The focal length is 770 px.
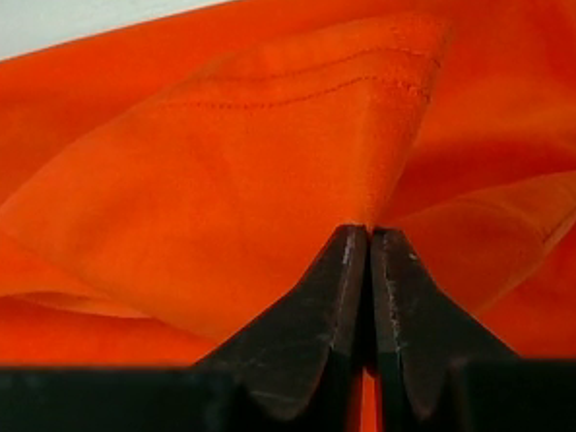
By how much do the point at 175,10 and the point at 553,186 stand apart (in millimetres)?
203

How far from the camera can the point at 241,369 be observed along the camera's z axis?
8.1cm

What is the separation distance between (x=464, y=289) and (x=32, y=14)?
0.966 ft

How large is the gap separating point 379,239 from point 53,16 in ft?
1.047

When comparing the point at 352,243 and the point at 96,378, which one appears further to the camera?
the point at 352,243

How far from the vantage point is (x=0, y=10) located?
1.360ft

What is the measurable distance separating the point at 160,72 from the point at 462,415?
34.6 cm

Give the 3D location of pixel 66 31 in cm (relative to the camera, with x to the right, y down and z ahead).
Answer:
(-11.3, -9.5, 39.7)

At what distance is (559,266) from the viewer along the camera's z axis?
291mm

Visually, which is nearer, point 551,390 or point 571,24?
point 551,390

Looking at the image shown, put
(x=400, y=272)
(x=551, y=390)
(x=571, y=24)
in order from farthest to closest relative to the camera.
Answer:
(x=571, y=24) → (x=400, y=272) → (x=551, y=390)

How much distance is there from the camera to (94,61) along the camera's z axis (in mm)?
379

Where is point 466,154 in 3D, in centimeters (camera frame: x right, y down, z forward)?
(6.9, -2.4, 28.9)

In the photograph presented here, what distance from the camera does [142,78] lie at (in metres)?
0.367

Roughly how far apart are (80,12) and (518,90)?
0.748 ft

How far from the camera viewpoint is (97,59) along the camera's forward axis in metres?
0.379

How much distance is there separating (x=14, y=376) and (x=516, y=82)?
0.932 ft

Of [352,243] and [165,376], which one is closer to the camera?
[165,376]

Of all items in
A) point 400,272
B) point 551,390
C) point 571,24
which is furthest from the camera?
point 571,24

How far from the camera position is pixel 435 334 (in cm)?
9.0

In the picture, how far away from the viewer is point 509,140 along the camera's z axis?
285 mm

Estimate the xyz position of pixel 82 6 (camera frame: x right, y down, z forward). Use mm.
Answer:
(-104, -107, 393)

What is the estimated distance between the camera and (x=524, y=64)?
0.294 m
